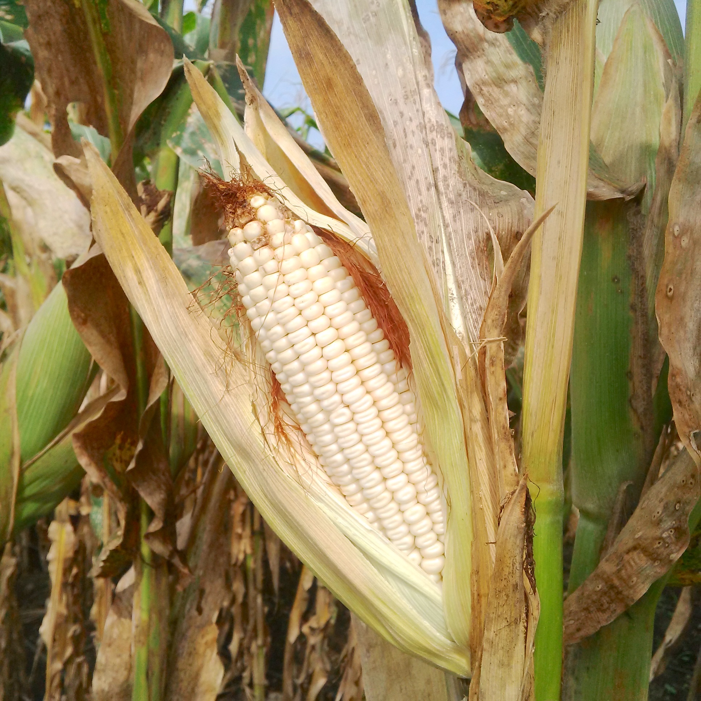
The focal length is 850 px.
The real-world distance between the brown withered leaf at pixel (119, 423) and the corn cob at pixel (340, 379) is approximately 7.0 inches.
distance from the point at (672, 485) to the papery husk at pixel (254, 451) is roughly 6.5 inches
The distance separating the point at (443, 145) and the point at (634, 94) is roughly 3.6 inches.
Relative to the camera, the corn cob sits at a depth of 12.9 inches.
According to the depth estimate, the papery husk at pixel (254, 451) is 13.2 inches from the camera.
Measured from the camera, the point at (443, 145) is 13.4 inches away.
